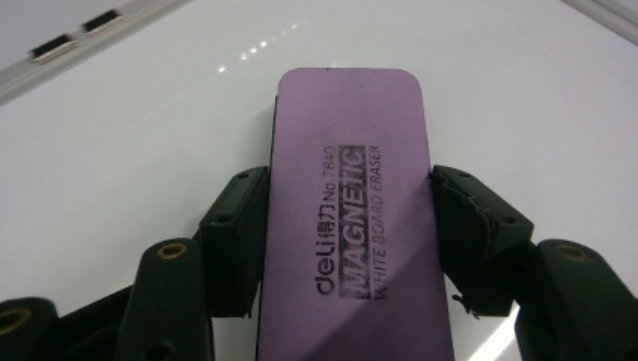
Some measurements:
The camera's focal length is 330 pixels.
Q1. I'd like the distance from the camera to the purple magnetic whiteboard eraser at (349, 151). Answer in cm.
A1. 9.2 cm

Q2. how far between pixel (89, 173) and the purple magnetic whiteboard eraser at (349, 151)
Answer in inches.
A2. 4.3 in

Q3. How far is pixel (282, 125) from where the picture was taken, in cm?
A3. 9.6 cm

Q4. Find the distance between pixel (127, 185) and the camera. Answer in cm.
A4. 12.9 cm

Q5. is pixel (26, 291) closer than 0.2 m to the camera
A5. yes

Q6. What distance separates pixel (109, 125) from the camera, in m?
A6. 0.139 m

